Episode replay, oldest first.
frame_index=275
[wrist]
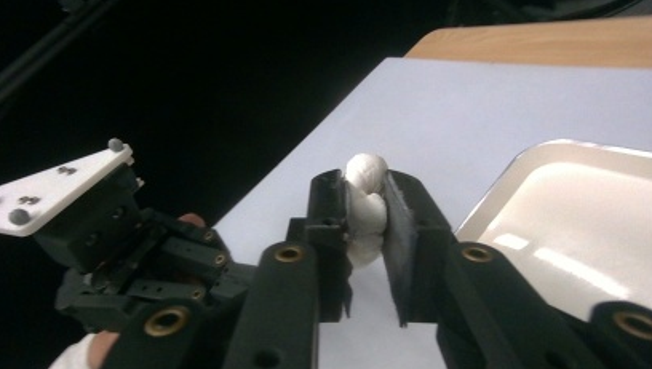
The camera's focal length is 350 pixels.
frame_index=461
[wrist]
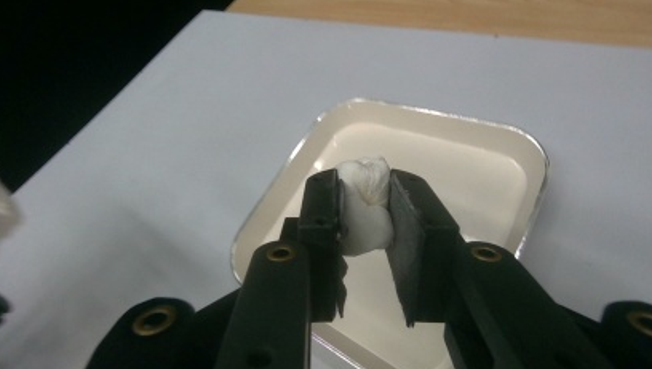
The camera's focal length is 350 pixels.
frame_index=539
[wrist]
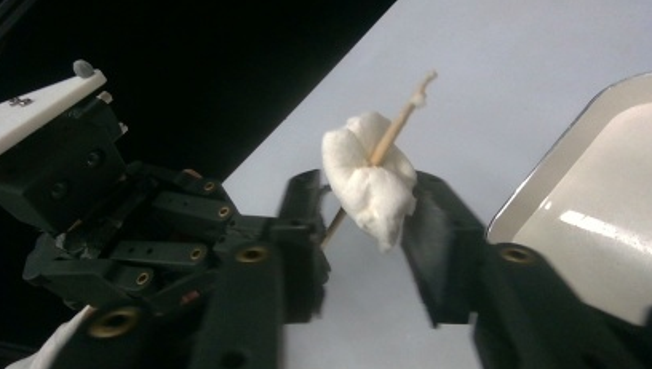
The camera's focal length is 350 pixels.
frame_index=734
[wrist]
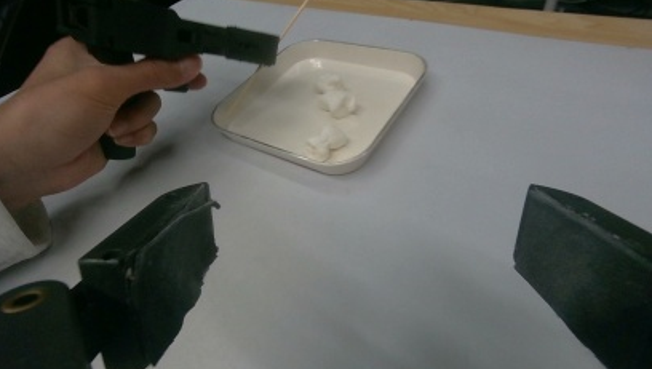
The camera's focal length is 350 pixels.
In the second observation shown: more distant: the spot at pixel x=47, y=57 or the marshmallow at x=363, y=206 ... spot at pixel x=47, y=57
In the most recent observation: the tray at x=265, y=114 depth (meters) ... 0.312
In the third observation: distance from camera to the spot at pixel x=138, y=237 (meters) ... 0.165
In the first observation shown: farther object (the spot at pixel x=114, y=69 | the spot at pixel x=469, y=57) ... spot at pixel x=114, y=69
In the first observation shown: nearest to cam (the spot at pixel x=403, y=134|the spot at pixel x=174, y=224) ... spot at pixel x=174, y=224
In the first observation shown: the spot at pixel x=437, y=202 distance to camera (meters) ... 0.311
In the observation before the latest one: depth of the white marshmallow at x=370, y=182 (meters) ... 0.086
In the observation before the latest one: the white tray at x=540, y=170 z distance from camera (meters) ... 0.201
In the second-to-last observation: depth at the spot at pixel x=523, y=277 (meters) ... 0.065
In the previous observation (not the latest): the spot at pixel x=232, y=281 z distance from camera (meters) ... 0.064
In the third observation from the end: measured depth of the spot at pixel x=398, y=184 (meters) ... 0.096
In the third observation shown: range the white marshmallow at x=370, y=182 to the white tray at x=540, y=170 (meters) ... 0.163
